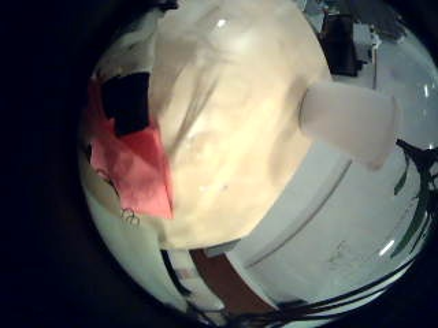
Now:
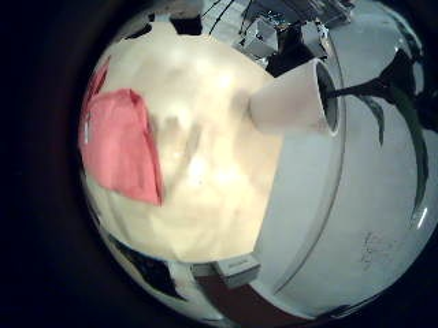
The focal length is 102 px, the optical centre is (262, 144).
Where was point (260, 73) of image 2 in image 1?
[321, 60]
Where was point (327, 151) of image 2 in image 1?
[336, 155]
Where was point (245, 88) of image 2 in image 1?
[305, 75]
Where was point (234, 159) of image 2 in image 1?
[269, 160]
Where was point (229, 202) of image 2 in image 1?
[249, 200]
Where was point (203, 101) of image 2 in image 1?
[256, 79]
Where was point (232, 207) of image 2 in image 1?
[250, 203]
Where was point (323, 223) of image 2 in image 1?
[310, 217]
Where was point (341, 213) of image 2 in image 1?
[328, 214]
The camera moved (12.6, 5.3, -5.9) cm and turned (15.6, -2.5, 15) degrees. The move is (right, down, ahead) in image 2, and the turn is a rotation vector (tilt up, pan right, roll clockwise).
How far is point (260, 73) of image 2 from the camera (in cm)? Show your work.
Match in image 1: (321, 60)
Lens distortion: too large to triangulate
Estimated depth ~ 32.5 cm
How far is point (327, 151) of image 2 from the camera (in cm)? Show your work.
Match in image 1: (336, 155)
Lens distortion: too large to triangulate
Estimated depth ~ 65.0 cm
